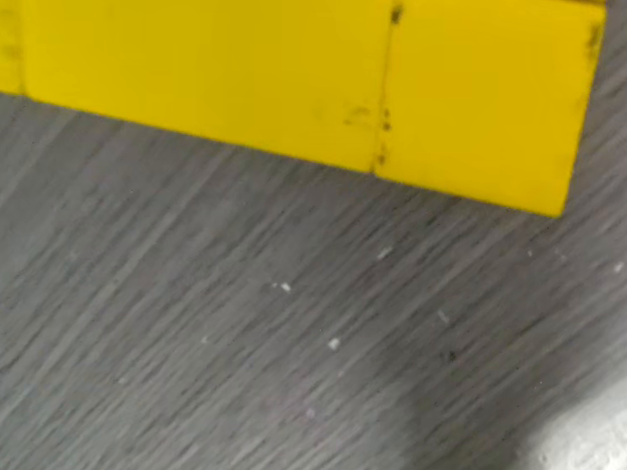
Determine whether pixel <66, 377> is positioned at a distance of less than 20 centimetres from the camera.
Yes.

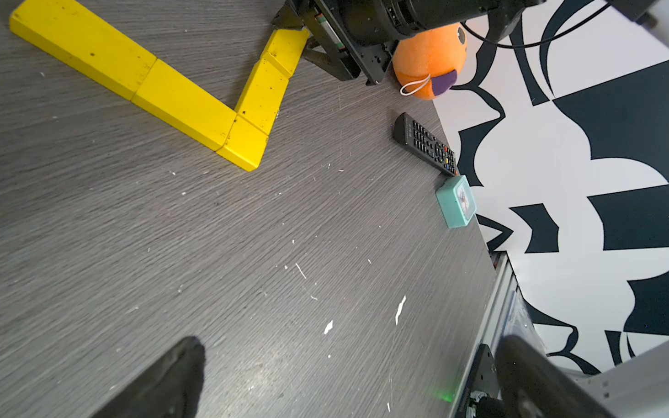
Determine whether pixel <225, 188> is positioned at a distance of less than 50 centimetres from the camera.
Yes.

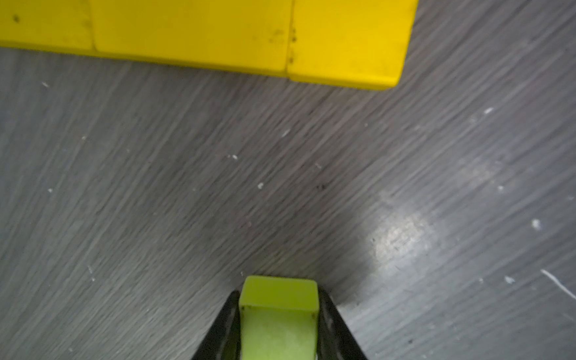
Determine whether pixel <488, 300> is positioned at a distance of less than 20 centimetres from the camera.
Yes.

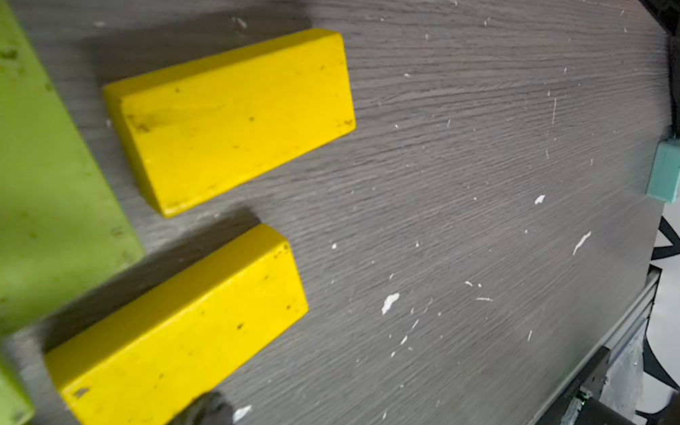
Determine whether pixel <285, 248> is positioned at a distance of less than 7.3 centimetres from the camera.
No.

